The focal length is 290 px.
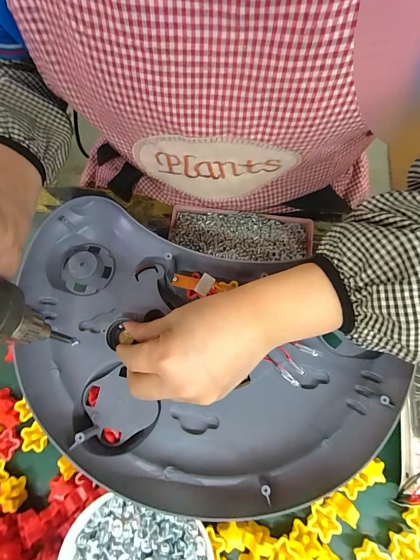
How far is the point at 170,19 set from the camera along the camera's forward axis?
14.3 cm

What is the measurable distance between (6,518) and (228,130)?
0.365m

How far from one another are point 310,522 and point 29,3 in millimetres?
420

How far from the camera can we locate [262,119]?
0.576 feet

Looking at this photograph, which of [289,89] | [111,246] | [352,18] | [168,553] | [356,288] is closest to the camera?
[352,18]

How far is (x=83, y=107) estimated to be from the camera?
20.7cm

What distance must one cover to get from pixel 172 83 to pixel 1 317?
6.42 inches

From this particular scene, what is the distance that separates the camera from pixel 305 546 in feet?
0.826

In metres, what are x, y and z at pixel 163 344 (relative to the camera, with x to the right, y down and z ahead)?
(-0.030, 0.041, 0.190)

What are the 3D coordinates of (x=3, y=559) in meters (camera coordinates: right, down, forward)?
(-0.163, 0.220, 0.233)

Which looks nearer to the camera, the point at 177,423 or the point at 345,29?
the point at 345,29

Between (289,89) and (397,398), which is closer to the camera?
(289,89)

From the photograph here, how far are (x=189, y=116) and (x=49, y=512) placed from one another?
34.0 centimetres

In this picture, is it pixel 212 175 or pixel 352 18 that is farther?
pixel 212 175

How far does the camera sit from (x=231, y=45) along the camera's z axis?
0.149 meters

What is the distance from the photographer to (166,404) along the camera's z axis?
0.257 meters

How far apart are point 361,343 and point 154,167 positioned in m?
0.214

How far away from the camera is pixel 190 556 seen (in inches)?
8.72

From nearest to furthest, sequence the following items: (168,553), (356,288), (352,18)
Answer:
(352,18) < (356,288) < (168,553)

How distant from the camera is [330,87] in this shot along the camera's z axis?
15.4cm

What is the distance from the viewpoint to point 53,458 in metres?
0.305

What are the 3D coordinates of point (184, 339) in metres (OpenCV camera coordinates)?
(-0.017, 0.037, 0.188)

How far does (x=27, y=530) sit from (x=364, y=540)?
0.286 m
